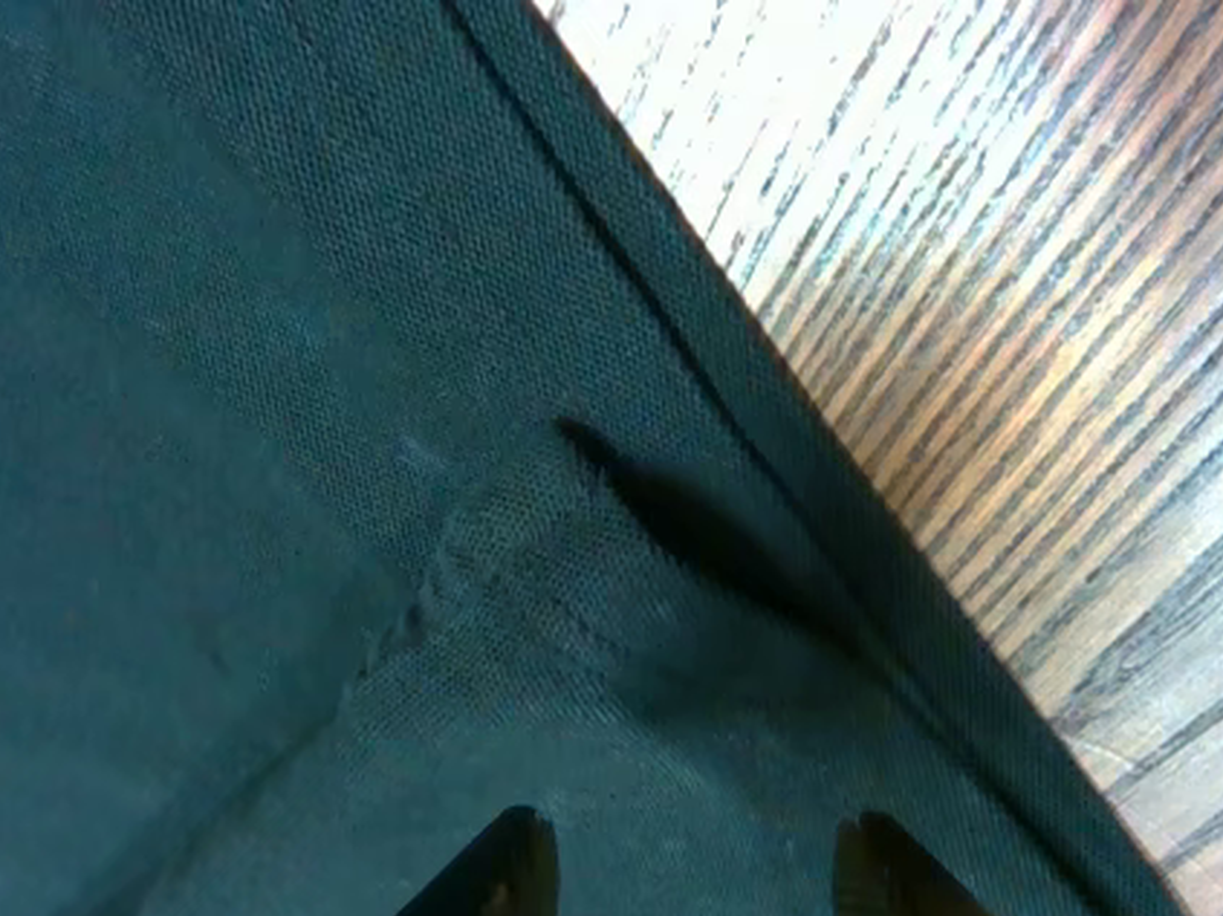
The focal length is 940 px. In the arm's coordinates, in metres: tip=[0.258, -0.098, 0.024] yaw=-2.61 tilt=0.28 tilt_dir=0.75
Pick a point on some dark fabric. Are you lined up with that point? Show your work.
Dark fabric: pixel (336, 533)
Where the gripper would land: (755, 680)
Error right in the image ≈ -0.064 m
Error up in the image ≈ 0.010 m
Image right, in the arm's axes = (cos(yaw), sin(yaw)) = (cos(-2.61), sin(-2.61)) = (-0.862, -0.507)
Image up, in the arm's axes = (-sin(yaw), cos(yaw)) = (0.507, -0.862)
Move = error right × image right + error up × image up = -0.064 × (-0.862, -0.507) + 0.010 × (0.507, -0.862) = (0.060, 0.024) m
Goal = tip + move = (0.258, -0.098) + (0.060, 0.024) = (0.318, -0.074) m
Length of the move = √(0.060² + 0.024²) = 0.065 m
Lined up (within 0.02 m)? 0.065 ≥ 0.02, so no
